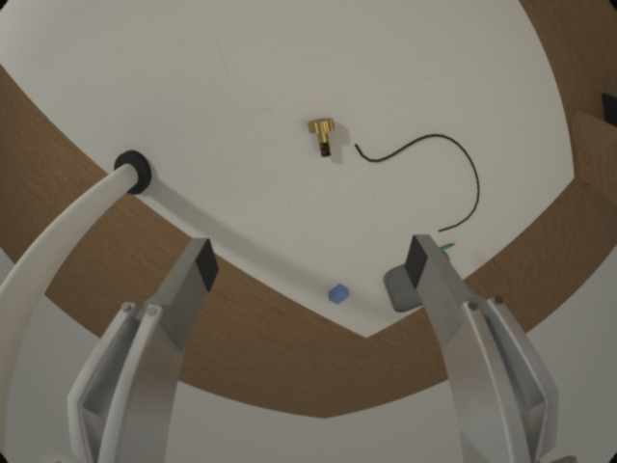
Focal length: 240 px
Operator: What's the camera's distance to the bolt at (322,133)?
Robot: 32 centimeters
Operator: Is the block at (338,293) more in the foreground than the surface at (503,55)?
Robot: nope
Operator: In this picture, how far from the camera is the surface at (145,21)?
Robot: 21 centimeters
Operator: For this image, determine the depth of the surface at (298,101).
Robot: 32 centimeters
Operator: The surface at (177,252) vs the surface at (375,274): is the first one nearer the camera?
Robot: nope
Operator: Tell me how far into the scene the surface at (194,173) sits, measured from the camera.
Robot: 38 centimeters
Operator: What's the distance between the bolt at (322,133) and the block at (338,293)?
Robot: 35 centimeters
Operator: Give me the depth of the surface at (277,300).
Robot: 164 centimeters
